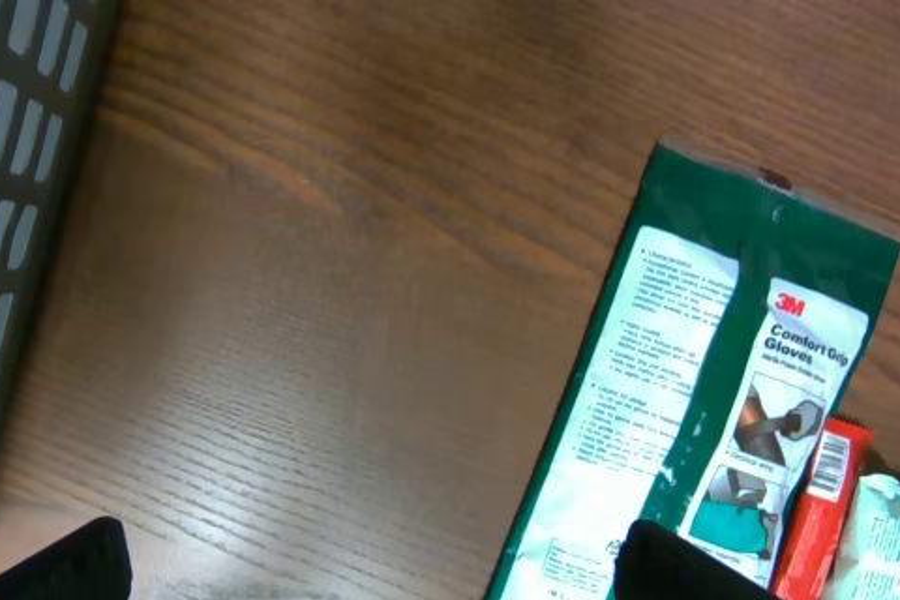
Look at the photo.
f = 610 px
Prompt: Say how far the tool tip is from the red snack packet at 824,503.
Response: 31.2cm.

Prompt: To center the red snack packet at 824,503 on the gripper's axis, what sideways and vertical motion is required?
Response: Right by 22.9cm, down by 13.5cm.

